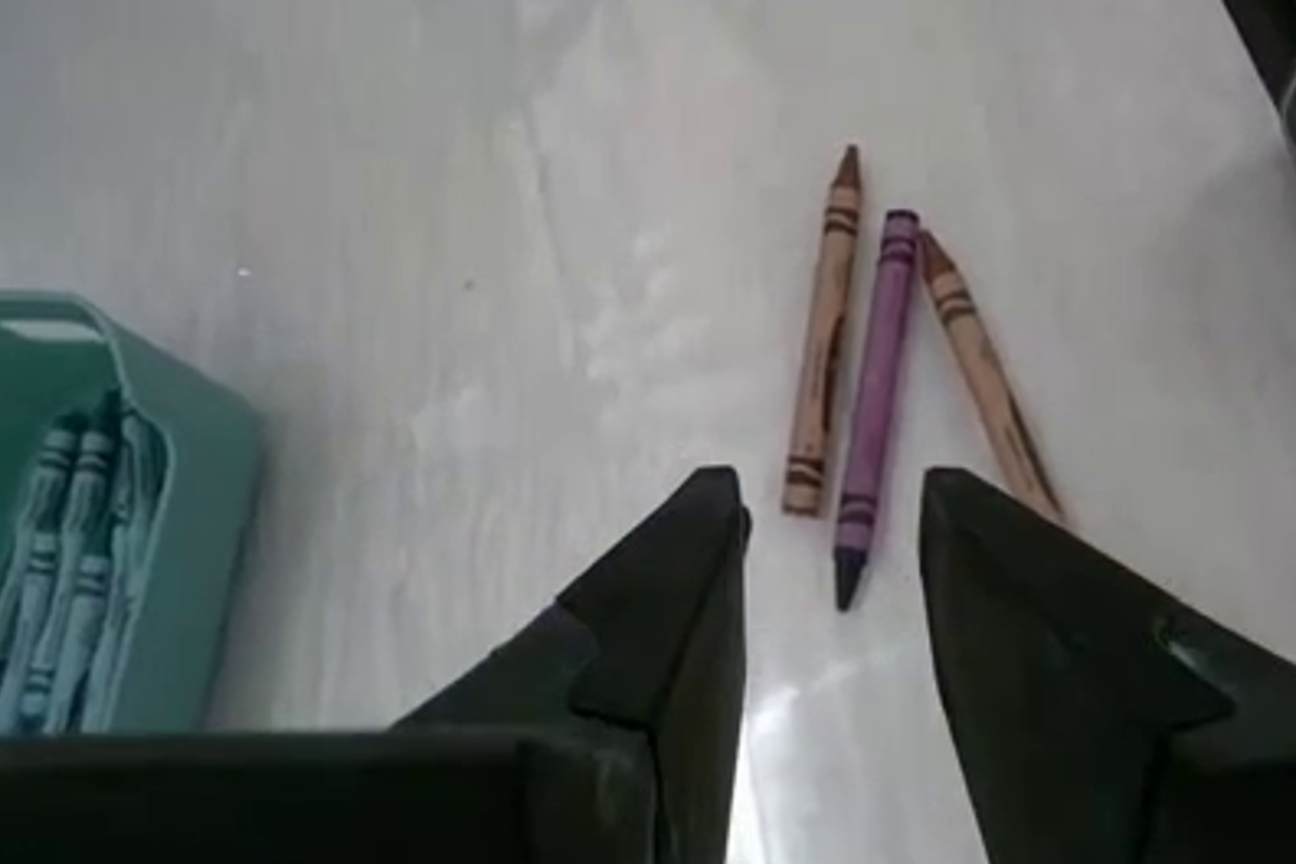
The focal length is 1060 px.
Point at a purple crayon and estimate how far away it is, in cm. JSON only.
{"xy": [901, 224], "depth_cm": 25.6}
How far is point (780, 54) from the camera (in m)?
0.295
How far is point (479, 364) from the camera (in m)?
0.291
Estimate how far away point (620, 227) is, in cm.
29.2
